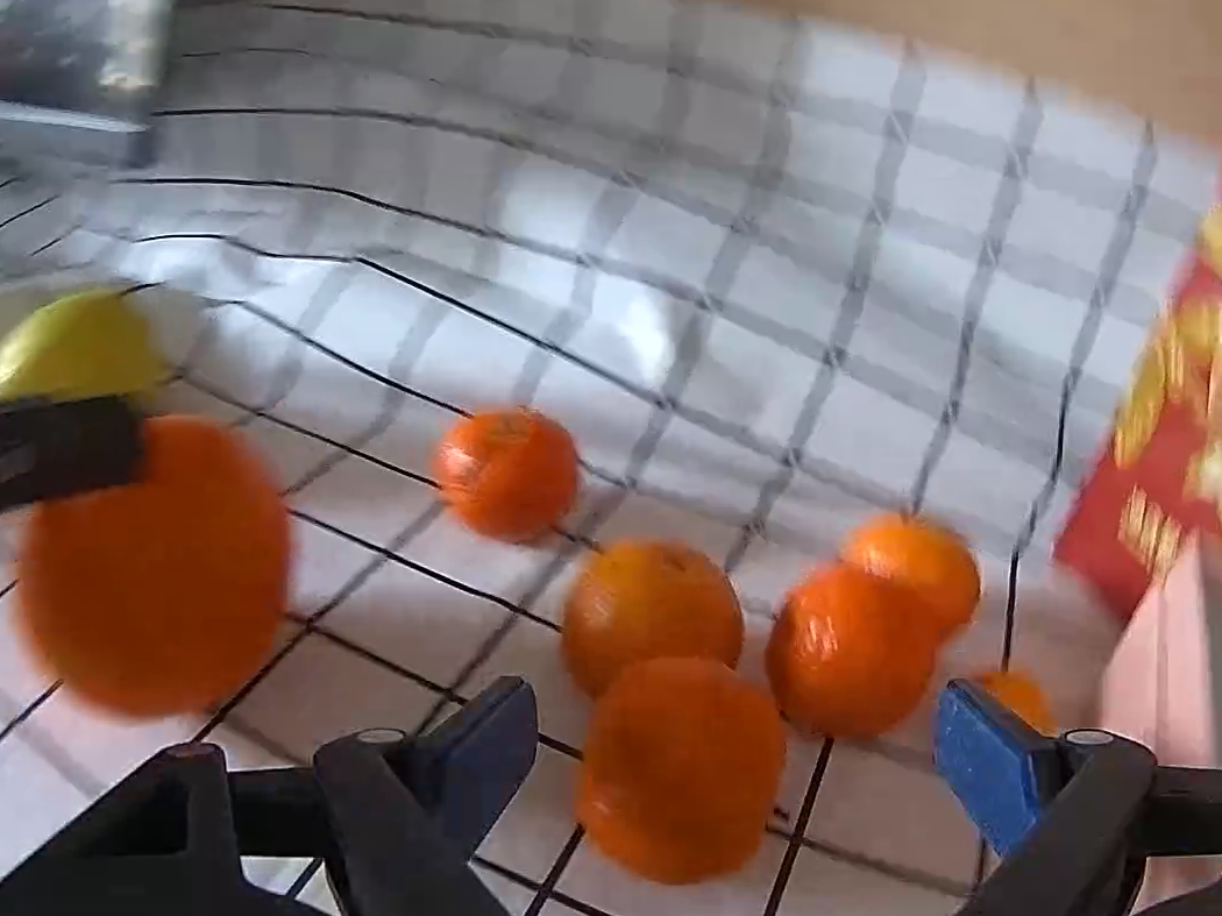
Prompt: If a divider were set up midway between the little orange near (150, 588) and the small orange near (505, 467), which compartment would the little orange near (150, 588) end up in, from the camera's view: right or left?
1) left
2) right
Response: 1)

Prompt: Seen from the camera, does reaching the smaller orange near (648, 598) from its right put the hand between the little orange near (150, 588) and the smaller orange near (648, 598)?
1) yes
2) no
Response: 2)

